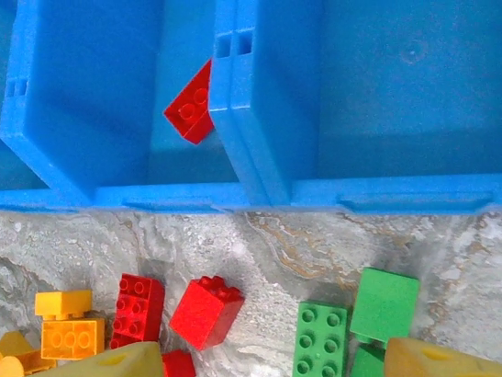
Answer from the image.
(1) Which side of the frame, right or left, would you cut away to lose the green brick @ (x=322, y=324) while keeping the red lego @ (x=206, y=312)?
(a) left
(b) right
Solution: b
(2) Tap the red lego @ (x=206, y=312) on its side nearest the green brick @ (x=322, y=324). Does it scoot left or right as the camera sees it?
(a) left
(b) right
Solution: a
